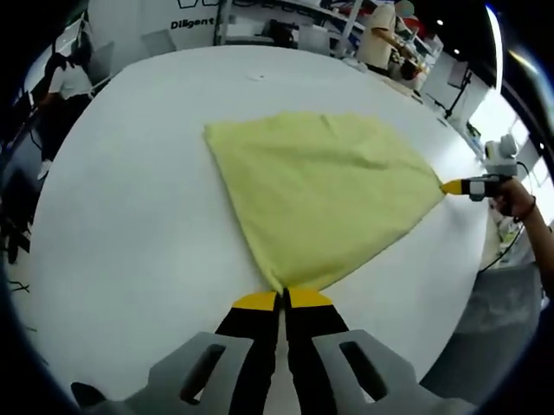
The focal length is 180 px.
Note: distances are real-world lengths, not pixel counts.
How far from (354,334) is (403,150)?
34.0 cm

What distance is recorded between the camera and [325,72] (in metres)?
0.498

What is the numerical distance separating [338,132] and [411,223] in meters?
0.162

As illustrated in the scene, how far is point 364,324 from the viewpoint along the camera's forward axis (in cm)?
11.9

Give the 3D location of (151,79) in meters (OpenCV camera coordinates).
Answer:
(-0.333, -0.329, 0.294)

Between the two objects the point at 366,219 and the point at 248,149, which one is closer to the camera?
the point at 366,219

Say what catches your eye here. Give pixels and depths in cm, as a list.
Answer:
- white table (130, 199): 13.5 cm
- pale yellow garment (325, 195): 17.0 cm

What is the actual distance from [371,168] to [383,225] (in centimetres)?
8.9

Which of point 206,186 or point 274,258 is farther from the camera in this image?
point 206,186

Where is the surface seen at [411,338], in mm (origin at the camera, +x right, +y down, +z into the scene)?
(131, 132, 112)

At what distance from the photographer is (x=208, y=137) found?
0.192 m

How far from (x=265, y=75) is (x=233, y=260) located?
417 mm

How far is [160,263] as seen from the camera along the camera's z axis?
0.116m

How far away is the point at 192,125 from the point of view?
0.675 feet

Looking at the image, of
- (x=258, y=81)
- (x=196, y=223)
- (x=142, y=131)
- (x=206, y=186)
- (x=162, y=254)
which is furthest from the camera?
(x=258, y=81)

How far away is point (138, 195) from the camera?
0.140 m

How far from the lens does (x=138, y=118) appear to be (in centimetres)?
20.2

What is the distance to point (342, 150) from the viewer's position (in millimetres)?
215
